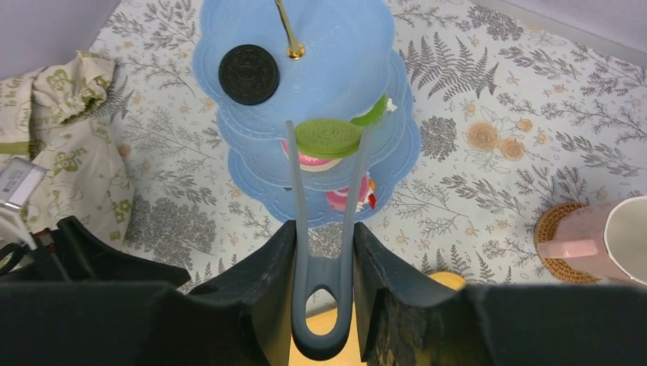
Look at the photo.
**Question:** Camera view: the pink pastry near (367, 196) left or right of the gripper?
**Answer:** Right.

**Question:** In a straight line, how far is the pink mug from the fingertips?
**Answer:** 29.2 cm.

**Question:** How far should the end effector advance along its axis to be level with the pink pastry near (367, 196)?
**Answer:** 16.9 cm.

